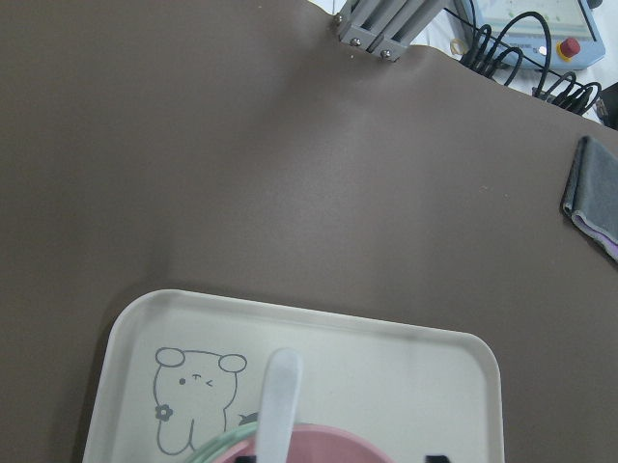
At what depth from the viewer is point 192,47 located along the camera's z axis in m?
0.361

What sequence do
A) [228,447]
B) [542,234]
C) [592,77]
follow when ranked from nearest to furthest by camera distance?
[228,447] → [542,234] → [592,77]

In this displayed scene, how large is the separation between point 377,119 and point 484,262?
169 millimetres

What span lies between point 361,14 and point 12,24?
0.267 m

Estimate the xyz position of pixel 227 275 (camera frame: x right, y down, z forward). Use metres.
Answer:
(-0.059, 0.029, 0.321)

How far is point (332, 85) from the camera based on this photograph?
16.09 inches

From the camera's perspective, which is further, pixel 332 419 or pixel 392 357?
pixel 392 357

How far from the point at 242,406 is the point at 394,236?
18.7cm

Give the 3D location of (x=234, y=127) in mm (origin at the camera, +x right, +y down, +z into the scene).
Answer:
(-60, -85, 357)

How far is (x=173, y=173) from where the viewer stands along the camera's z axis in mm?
326

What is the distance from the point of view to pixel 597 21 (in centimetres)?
85.2

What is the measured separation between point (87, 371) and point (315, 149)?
23.6 centimetres

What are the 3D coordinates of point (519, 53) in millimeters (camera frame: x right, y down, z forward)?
(292, -251, 621)

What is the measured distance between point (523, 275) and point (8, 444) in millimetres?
430

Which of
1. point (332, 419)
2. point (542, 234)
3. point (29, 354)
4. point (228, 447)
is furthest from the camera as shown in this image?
point (542, 234)

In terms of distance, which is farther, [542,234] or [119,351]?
[542,234]

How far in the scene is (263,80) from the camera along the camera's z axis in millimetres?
380

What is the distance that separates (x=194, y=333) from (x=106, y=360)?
0.056 metres

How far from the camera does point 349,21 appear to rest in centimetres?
40.0

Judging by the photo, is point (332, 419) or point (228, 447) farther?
point (332, 419)

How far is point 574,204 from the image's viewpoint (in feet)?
1.599

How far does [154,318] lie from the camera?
0.955 feet

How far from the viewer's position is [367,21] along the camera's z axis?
1.310 feet
